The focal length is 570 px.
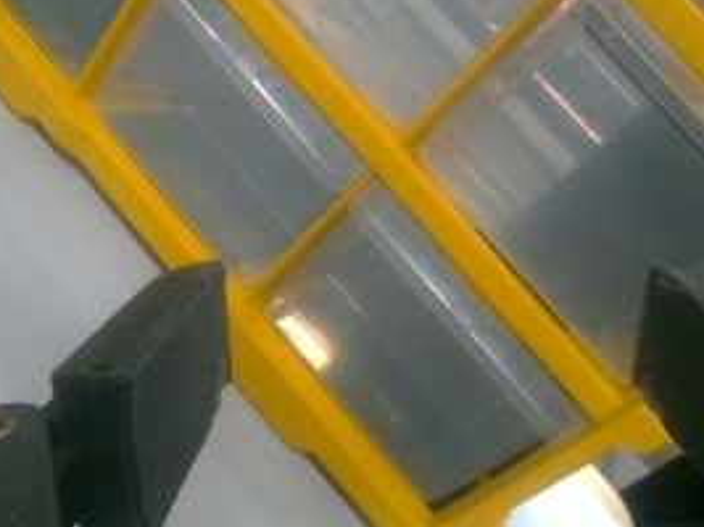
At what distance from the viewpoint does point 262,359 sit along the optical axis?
9.31 inches

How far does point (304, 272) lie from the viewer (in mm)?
235

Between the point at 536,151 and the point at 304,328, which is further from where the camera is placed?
the point at 304,328

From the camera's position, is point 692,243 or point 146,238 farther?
point 146,238

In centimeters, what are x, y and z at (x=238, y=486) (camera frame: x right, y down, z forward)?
(-4.2, 8.2, 21.4)

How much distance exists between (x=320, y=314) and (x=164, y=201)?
0.279 feet

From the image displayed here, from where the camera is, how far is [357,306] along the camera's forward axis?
230 millimetres

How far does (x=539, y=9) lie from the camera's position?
177 mm

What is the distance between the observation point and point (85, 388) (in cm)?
6.3

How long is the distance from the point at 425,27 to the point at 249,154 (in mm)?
87

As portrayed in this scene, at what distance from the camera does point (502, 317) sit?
0.202 meters

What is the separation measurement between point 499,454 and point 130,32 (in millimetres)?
228

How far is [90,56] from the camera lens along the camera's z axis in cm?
25.3

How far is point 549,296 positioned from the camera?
19.8cm

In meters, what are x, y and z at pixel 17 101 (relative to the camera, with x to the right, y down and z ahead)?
(-0.146, -0.071, 0.254)

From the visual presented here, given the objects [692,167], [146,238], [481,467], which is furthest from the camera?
[146,238]

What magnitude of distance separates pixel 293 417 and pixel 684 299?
0.596 ft

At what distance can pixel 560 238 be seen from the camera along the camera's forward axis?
0.194 metres

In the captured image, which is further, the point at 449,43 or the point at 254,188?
the point at 254,188

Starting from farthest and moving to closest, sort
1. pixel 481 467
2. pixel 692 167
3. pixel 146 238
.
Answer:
1. pixel 146 238
2. pixel 481 467
3. pixel 692 167

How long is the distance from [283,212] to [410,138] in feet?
0.206

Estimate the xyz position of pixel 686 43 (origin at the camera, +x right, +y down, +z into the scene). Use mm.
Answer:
(98, -65, 161)

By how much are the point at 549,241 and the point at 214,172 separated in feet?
0.456
